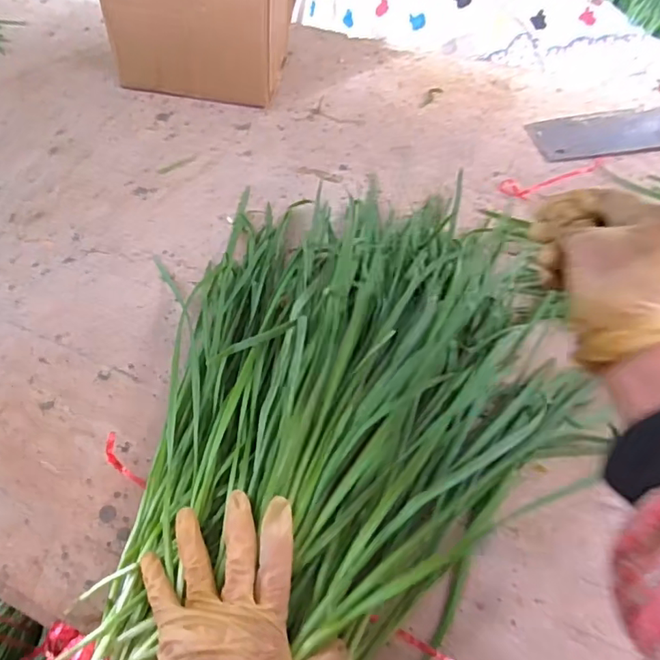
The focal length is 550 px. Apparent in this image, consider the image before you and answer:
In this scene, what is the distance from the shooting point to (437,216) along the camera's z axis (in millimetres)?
667

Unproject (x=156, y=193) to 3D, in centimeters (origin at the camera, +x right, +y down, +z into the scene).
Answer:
(-21.9, -16.3, 66.9)

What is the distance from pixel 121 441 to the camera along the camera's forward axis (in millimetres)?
448

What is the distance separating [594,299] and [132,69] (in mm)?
713

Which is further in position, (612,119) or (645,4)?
(645,4)

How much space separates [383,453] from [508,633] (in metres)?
0.15

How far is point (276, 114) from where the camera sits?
79.2cm

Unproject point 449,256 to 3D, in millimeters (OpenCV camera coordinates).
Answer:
(110, -67, 581)

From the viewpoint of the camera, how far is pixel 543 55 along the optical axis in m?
1.25

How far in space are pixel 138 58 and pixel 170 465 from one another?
619 millimetres

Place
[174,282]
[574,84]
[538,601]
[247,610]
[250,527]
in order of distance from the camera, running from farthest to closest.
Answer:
[574,84], [174,282], [538,601], [250,527], [247,610]

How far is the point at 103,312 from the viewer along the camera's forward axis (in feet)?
1.76

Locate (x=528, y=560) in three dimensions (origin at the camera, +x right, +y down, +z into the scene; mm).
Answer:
(145, 177, 423)

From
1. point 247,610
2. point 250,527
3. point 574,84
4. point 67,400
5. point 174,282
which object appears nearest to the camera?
point 247,610

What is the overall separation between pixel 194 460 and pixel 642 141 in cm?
68.5

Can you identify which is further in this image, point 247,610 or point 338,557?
point 338,557

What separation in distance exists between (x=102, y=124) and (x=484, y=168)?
0.51 meters

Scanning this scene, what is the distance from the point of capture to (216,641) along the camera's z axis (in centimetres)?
30.9

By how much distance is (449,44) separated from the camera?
129.5cm

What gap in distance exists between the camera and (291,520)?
1.183ft

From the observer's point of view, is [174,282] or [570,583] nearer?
[570,583]

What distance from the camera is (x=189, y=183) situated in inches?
26.96

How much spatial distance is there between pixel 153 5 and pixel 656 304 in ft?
2.22
